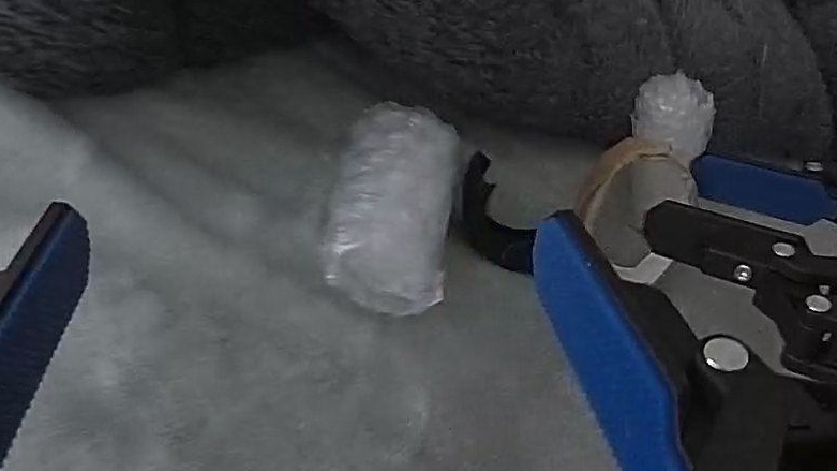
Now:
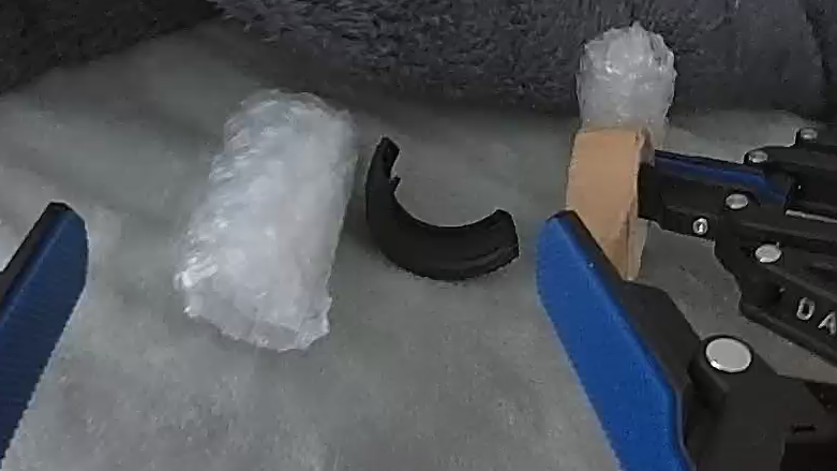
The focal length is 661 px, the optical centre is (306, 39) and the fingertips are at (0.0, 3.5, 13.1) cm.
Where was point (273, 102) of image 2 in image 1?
[397, 112]
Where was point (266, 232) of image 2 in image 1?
[401, 215]
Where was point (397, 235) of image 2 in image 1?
[485, 231]
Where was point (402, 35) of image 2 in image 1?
[500, 66]
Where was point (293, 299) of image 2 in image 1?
[417, 272]
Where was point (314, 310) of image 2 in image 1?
[428, 284]
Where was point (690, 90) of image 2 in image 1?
[719, 133]
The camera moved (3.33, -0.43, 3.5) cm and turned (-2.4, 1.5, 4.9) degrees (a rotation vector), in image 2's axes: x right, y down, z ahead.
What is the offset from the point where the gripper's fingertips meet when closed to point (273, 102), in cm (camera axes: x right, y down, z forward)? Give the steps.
Match in image 1: (397, 112)
Lens distortion: small
Without the rotation = (397, 112) rotated by (2.4, -1.5, -4.9) degrees = (384, 77)
Parallax in x = 384 - 273 = 111 px
Pixels from centre = 384 - 306 = 78 px
Depth = (focal length × move right - pixels from centre × move ahead) / parallax = (661 × 3.33 - 78 × 3.5) / 111 = (2201.13 - 273) / 111 = 1928.13 / 111 = 17.4 cm
Right of the camera = (x - centre x) × depth / focal length = (273 - 306) × 17.4 / 661 = -0.9 cm
Down from the camera = (y - centre y) × depth / focal length = (102 - 39) × 17.4 / 661 = 1.7 cm
From the fingertips = (right, down, depth) - fingertips = (-0.9, 1.7, 17.4) - (0.0, 3.5, 13.1) = (-0.9, -1.8, 4.3) cm
Between the fingers? no
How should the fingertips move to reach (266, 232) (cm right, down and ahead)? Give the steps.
Match in image 1: (401, 215)
Lens distortion: small
Without the rotation = (401, 215) rotated by (2.4, -1.5, -4.9) degrees = (396, 177)
Parallax in x = 396 - 266 = 130 px
Pixels from centre = 396 - 306 = 90 px
Depth = (focal length × move right - pixels from centre × move ahead) / parallax = (661 × 3.33 - 90 × 3.5) / 130 = (2201.13 - 315) / 130 = 1886.13 / 130 = 14.5 cm
Right of the camera ≈ -0.9 cm
Down from the camera ≈ 4.4 cm
From the fingertips = (right, down, depth) - fingertips = (-0.9, 4.4, 14.5) - (0.0, 3.5, 13.1) = (-0.9, 0.9, 1.4) cm
Between the fingers? maybe
